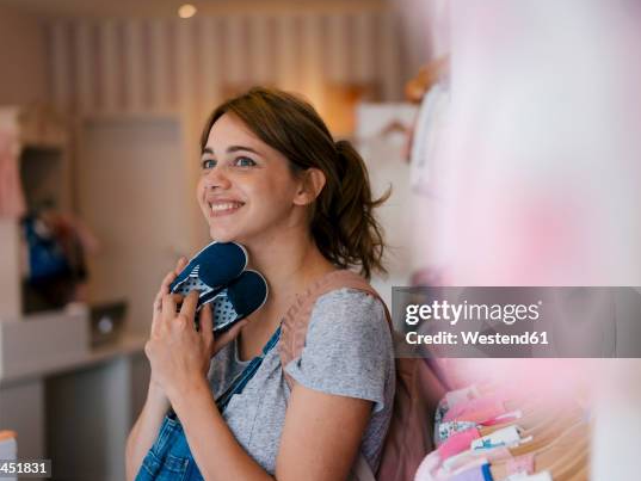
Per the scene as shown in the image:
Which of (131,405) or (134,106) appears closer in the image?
(131,405)

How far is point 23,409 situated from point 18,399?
0.10ft

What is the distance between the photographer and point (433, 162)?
44.7 inches

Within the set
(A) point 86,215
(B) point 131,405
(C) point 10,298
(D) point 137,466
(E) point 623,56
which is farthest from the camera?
(A) point 86,215

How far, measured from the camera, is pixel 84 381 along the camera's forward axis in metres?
2.56

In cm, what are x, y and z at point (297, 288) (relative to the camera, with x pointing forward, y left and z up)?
(94, 3, -6)

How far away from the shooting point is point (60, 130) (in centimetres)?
369

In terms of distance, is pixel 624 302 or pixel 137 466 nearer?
pixel 624 302

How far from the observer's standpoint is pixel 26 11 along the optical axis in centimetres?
265

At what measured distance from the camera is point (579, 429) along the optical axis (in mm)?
811

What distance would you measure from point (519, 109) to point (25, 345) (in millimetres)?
1774

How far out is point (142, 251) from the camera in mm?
4080

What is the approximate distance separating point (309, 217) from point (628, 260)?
35 cm

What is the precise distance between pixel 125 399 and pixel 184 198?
1.54 metres

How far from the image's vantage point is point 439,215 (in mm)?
974

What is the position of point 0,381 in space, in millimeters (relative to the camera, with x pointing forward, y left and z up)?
(2054, 809, -356)

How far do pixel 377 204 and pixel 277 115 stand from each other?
17 cm

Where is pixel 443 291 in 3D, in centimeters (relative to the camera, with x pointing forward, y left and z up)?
(88, -13, -6)

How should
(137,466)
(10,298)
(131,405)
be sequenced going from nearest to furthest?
(137,466)
(131,405)
(10,298)

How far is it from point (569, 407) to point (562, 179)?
234 millimetres

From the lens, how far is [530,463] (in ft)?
2.67

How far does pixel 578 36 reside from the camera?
82 cm

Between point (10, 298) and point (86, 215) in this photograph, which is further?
point (86, 215)
